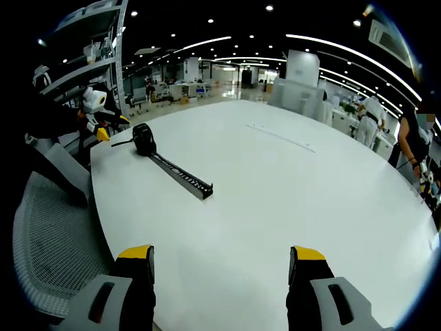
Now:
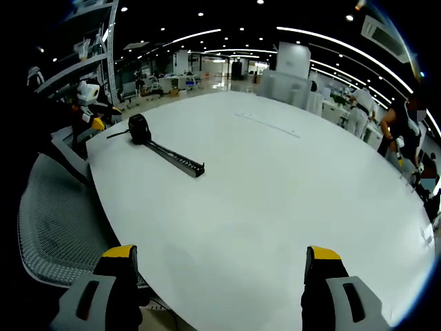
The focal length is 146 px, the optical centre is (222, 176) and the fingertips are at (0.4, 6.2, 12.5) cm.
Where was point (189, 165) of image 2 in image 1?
[196, 185]
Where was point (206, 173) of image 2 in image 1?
[214, 195]
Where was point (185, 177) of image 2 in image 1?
[191, 198]
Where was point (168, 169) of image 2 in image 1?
[173, 188]
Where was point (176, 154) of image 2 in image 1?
[182, 171]
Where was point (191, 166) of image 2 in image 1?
[198, 186]
